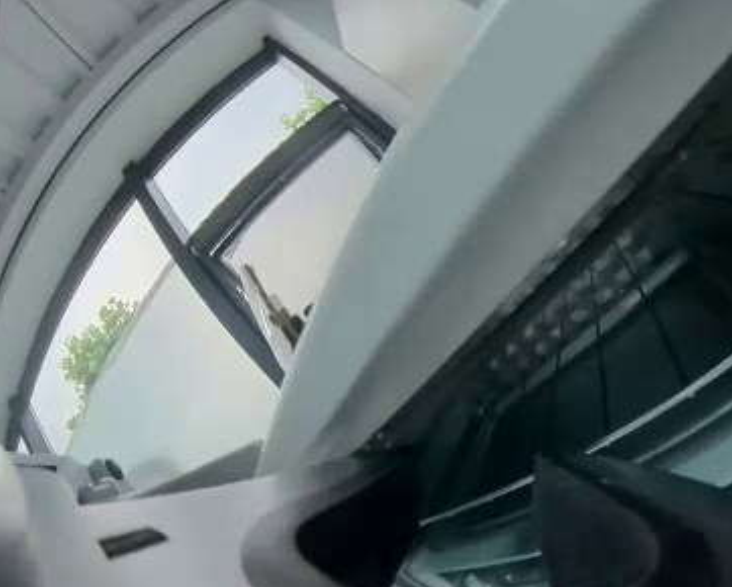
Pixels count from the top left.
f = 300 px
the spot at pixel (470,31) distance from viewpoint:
49 cm.
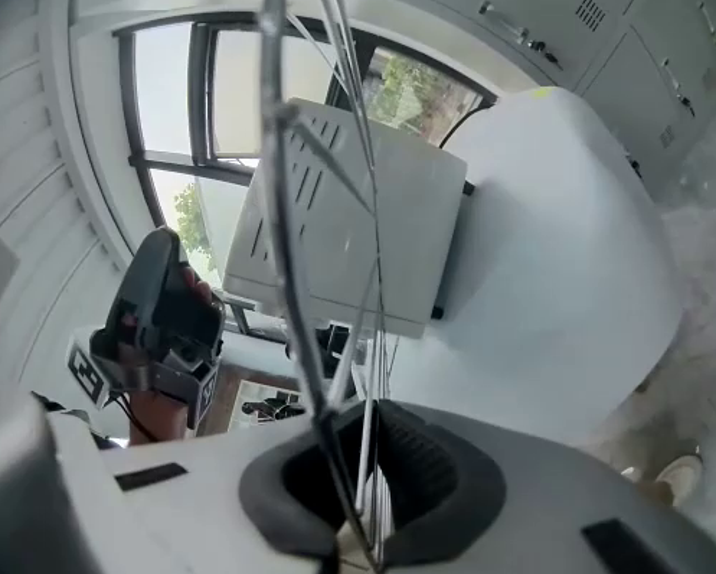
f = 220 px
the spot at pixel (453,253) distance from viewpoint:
29 cm.
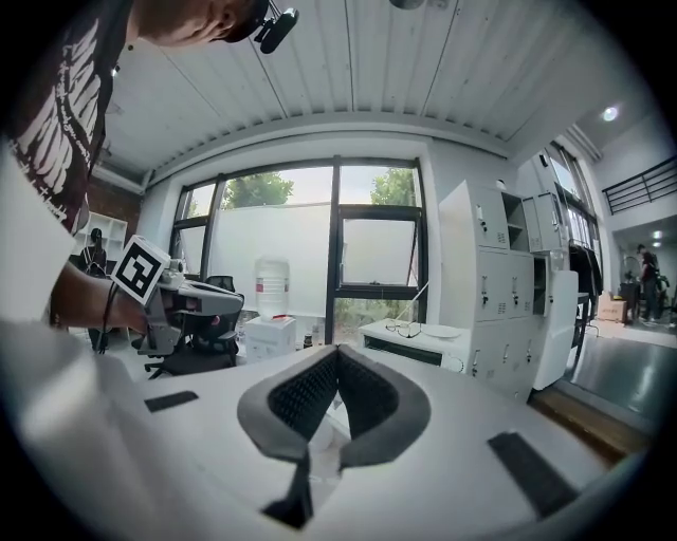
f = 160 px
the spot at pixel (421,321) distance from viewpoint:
143 cm.
